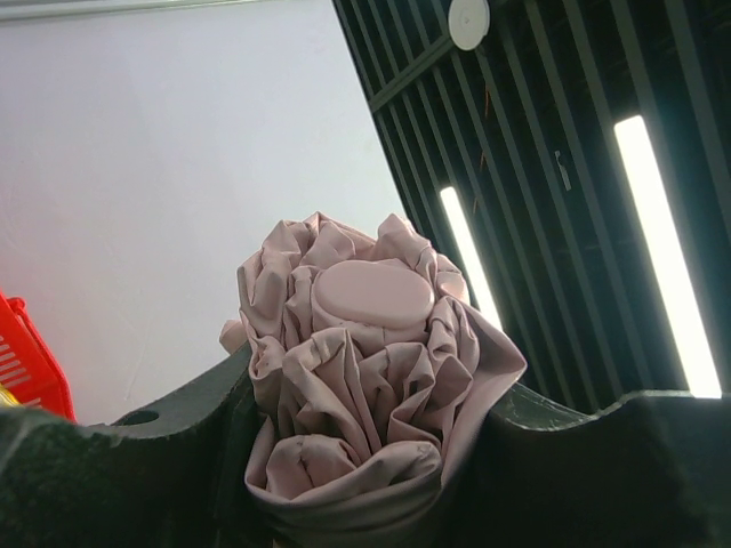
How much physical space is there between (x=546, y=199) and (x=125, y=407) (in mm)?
1868

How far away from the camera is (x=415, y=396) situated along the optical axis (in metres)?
0.086

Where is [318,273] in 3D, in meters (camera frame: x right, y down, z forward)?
(-0.011, -0.001, 0.106)

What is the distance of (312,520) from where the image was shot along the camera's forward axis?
80mm

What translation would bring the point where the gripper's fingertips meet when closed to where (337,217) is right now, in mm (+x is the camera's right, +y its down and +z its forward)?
(-54, -133, 729)

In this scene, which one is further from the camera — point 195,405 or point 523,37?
point 523,37

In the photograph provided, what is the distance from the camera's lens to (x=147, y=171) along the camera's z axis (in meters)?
0.718

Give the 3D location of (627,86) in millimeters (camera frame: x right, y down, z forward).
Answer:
(944, -688, 1604)

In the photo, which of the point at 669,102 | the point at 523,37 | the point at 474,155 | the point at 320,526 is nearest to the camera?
the point at 320,526

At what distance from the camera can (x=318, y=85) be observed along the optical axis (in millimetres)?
860

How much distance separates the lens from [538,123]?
187.0 centimetres

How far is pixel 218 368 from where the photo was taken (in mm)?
100

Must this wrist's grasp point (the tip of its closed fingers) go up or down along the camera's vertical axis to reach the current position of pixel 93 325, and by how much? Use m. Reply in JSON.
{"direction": "down", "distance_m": 0.058}

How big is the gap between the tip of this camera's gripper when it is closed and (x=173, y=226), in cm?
67.3

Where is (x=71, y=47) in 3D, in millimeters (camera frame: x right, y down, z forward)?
(-449, -349, 675)

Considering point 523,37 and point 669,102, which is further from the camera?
point 523,37

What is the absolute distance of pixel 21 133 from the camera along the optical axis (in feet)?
2.107

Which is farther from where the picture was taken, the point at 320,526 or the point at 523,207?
the point at 523,207

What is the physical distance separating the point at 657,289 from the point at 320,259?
191.3cm

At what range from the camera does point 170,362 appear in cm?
73.2

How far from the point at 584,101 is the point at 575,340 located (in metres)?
1.044

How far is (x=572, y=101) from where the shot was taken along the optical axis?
1.727 metres

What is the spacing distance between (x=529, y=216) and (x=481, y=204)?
25.3 centimetres

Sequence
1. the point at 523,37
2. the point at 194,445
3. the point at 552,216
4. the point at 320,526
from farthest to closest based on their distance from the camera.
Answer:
the point at 552,216
the point at 523,37
the point at 320,526
the point at 194,445

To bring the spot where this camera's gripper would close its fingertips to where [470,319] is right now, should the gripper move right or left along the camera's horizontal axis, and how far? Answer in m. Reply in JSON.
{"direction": "right", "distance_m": 0.027}

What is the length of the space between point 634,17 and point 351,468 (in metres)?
1.830

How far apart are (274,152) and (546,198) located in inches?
61.41
